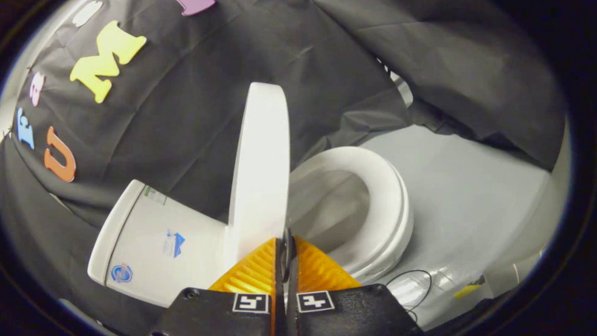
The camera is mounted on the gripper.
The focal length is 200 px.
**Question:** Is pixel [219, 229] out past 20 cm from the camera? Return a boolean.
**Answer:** True

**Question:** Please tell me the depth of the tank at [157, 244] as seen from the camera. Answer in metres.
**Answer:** Approx. 0.321 m.

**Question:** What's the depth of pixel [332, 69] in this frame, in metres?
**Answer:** Approx. 0.852 m.

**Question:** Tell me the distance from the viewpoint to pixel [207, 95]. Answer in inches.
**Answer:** Approx. 29.8 in.

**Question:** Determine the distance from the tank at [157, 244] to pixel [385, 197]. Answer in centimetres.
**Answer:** Approx. 48.5 cm.

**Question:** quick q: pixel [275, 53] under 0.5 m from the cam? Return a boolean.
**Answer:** False

